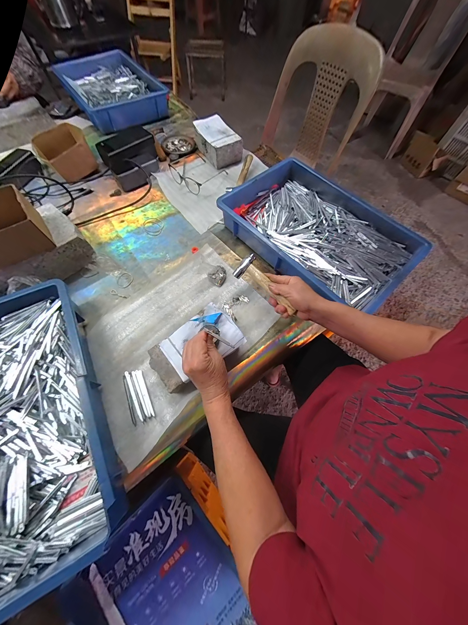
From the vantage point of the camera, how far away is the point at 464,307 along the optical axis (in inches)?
39.98

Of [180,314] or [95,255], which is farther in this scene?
[95,255]

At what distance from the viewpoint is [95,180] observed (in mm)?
629

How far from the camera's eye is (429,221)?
4.013 feet

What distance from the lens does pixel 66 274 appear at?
486 millimetres

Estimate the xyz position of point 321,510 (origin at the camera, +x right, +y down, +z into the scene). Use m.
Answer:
(0.084, 0.190, 0.205)

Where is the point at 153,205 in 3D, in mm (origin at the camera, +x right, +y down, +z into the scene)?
(-228, -300, 601)

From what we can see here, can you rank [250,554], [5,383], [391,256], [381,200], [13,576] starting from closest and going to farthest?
[250,554] → [13,576] → [5,383] → [391,256] → [381,200]

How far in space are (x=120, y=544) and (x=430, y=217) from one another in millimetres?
1915

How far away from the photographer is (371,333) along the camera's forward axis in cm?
35.1

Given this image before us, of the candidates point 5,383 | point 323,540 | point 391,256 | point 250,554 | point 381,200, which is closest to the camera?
point 323,540

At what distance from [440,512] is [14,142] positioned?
1.17m

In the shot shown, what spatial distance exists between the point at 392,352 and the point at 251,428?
1.080 feet

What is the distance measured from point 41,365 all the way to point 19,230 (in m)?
0.24

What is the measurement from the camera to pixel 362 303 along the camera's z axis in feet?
1.48

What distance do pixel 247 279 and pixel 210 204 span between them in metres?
0.27

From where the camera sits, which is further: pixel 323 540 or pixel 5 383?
pixel 5 383

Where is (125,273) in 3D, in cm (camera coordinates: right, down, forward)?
(-25.7, -9.1, 50.3)

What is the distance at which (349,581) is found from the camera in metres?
0.15

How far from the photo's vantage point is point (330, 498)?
8.12 inches

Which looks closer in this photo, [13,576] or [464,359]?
[464,359]

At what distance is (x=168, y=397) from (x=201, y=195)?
552mm

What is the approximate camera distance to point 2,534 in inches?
11.00
